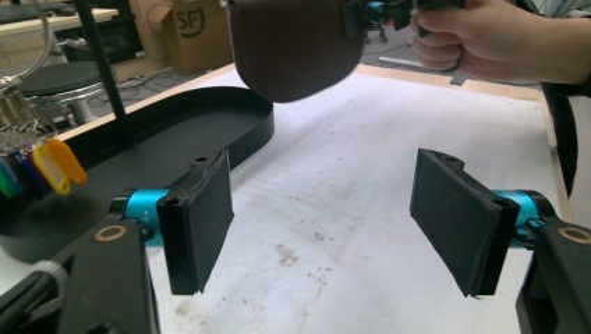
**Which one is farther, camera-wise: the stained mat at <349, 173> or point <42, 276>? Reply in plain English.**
It's the stained mat at <349, 173>.

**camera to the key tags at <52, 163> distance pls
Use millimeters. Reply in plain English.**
I'd estimate 250 mm.

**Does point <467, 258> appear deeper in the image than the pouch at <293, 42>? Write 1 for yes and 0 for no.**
0

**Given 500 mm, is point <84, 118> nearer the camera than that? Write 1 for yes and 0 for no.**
0

